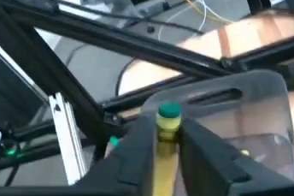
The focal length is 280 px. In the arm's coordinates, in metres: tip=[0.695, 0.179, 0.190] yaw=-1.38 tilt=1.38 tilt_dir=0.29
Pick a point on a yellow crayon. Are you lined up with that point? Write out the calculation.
Yellow crayon: pixel (162, 151)
Going straight down, the gripper lands at: (168, 128)
Offset right in the image ≈ -0.004 m
Offset up in the image ≈ -0.010 m
Image right, in the arm's axes = (cos(yaw), sin(yaw)) = (cos(-1.38), sin(-1.38)) = (0.190, -0.982)
Image up, in the arm's axes = (-sin(yaw), cos(yaw)) = (0.982, 0.190)
Move = offset right × image right + offset up × image up = -0.004 × (0.190, -0.982) + (-0.010) × (0.982, 0.190) = (-0.011, 0.002) m
Goal = tip + move = (0.695, 0.179) + (-0.011, 0.002) = (0.684, 0.181) m
Distance to move = √((-0.011)² + 0.002²) = 0.011 m
Lined up (within 0.02 m)? 0.011 < 0.02, so yes
